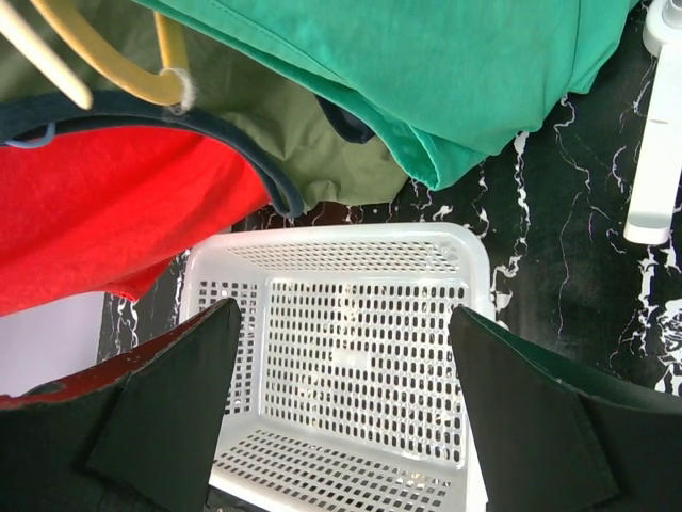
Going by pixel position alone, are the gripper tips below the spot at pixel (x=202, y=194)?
yes
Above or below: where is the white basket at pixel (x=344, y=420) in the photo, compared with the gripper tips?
below
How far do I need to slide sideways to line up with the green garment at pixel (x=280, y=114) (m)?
0.061 m left
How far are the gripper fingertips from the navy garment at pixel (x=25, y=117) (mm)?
about 212 mm
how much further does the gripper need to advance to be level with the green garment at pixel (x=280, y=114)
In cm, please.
about 29.5 cm
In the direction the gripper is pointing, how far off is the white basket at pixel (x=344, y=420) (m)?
about 0.083 m
